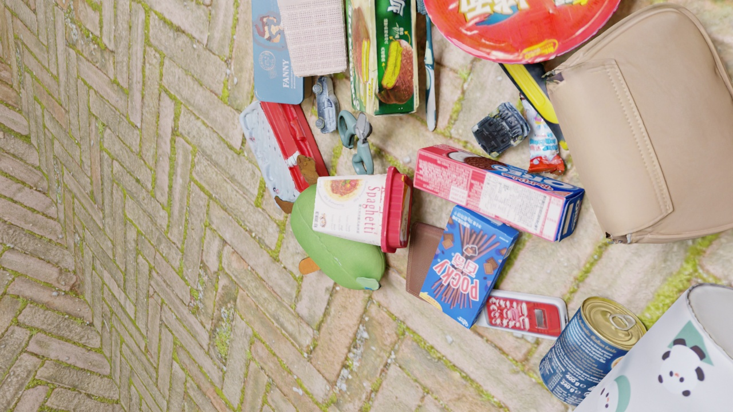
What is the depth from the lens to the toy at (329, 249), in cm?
86.1
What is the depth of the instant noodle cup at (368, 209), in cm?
74.1
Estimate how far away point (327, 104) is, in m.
0.815
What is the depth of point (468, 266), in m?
0.682
